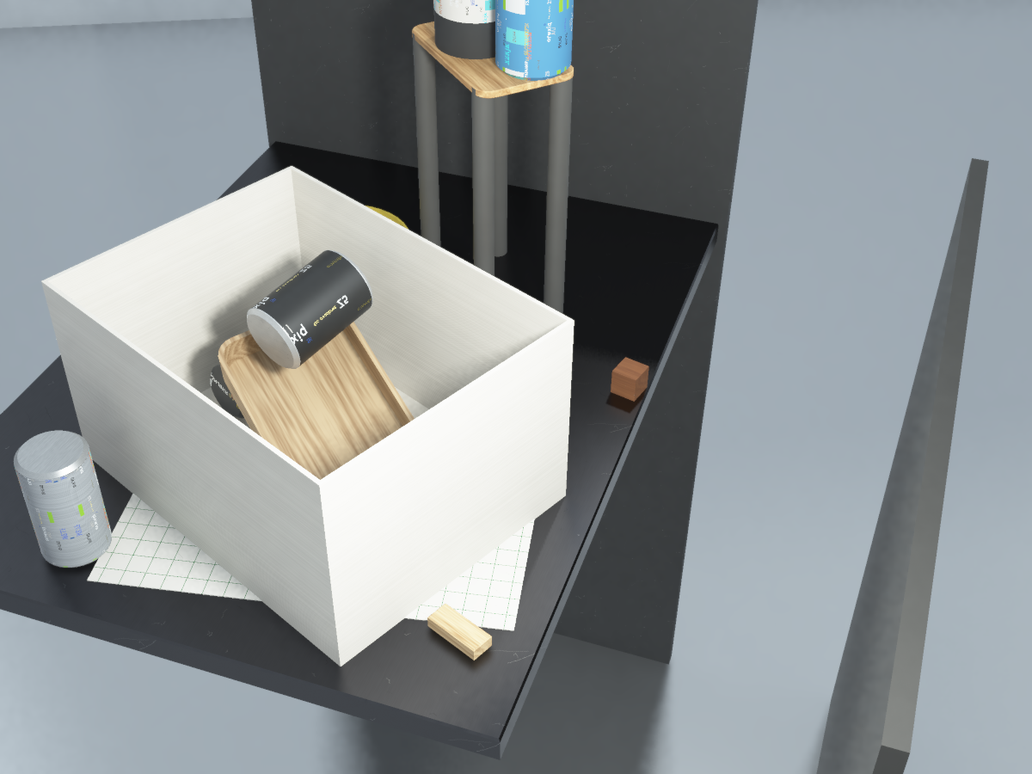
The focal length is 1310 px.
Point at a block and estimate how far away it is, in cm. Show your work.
Location: (459, 631)
Endpoints: (433, 612), (485, 650)
Size in pixels = sqrt((485 - 433)^2 + (650 - 612)^2) = 64 px
True size: about 6.0 cm
Distance from the camera = focal length * true size / size in pixels = 1310 * 6.0 / 64 = 122.8 cm
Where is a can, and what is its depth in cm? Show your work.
Location: (310, 309)
Endpoints: (261, 347), (359, 269)
Size in pixels = sqrt((359 - 261)^2 + (347 - 269)^2) = 125 px
True size: about 12.4 cm
Distance from the camera = focal length * true size / size in pixels = 1310 * 12.4 / 125 = 130.0 cm
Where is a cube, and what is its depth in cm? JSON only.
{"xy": [629, 378], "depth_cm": 143.0}
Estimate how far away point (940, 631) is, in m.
2.36
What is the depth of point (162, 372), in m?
1.13
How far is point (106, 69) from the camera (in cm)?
407.3
